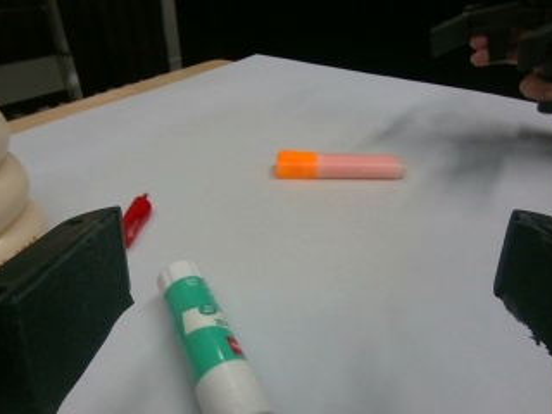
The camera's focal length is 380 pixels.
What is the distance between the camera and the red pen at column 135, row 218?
Depth: 26.5cm.

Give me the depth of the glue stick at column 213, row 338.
Depth: 16.5cm.

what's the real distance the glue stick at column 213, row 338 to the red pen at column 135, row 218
About 13.3cm apart.

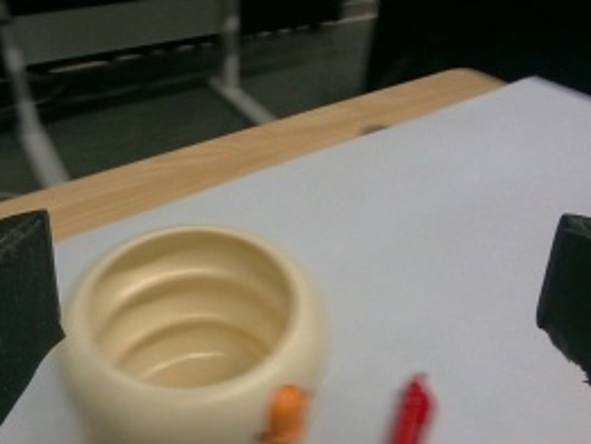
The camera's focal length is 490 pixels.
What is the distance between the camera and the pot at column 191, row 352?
Depth: 25.1cm.

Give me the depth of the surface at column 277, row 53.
Depth: 229.9cm.

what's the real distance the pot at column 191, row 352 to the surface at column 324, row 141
About 32.0cm apart.

